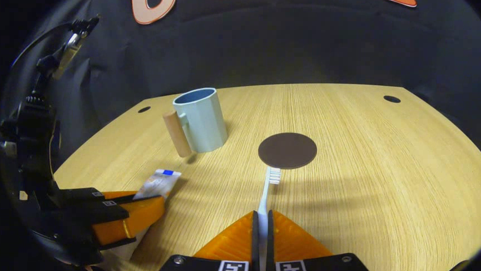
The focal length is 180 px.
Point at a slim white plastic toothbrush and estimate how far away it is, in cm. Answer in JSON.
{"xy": [272, 172], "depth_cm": 18.2}
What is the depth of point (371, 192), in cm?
16.8
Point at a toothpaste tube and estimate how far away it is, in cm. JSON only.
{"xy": [158, 186], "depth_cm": 18.8}
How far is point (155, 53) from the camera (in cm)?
52.2
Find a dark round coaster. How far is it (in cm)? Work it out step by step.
Location: (287, 149)
Edge pixels: (258, 150), (316, 150)
Size in the image = 316 - 258 = 58 px
Real size: about 8.5 cm
Depth = focal length * real size / size in the image = 180 * 8.5 / 58 = 26.4 cm
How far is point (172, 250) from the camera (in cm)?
13.3
